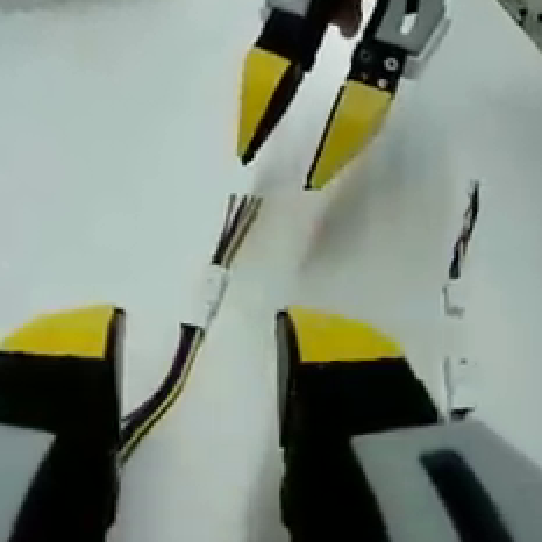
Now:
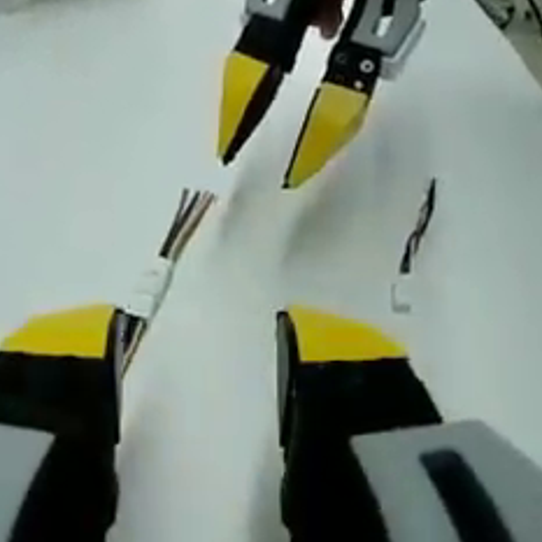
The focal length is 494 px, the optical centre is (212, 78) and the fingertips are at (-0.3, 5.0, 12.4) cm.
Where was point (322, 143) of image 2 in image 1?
[345, 142]
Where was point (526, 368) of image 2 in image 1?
out of view
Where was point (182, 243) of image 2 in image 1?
[234, 250]
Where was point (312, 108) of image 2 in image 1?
[336, 106]
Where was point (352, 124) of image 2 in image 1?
[375, 123]
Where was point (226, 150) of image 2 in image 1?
[246, 148]
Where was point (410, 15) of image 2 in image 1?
[434, 12]
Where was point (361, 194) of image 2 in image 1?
[396, 196]
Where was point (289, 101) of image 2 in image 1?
[310, 99]
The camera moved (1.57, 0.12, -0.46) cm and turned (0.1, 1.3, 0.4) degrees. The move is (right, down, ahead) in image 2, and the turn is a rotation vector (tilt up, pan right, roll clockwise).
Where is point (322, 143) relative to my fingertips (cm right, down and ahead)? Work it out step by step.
In image 1: (345, 142)
Lens distortion: too large to triangulate
Depth ≈ 20.2 cm
Right of the camera = (x - centre x) · depth / focal length = (322 - 212) · 20.2 / 494 = 4.5 cm
Down from the camera = (y - centre y) · depth / focal length = (143 - 78) · 20.2 / 494 = 2.7 cm
Offset = (right, down, depth) - fingertips = (4.5, 2.7, 20.2) - (-0.3, 5.0, 12.4) = (4.8, -2.3, 7.8) cm
If I closed now, would that point be between the fingertips? no
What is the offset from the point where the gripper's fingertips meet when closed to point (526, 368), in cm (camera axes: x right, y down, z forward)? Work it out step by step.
In image 1: out of view, so can't triangulate
Depth ≈ 14.7 cm
Right of the camera ≈ 13.1 cm
Down from the camera ≈ 12.0 cm
Offset = (right, down, depth) - fingertips = (13.1, 12.0, 14.7) - (-0.3, 5.0, 12.4) = (13.4, 7.0, 2.3) cm
If I closed now, would that point be between the fingertips? no
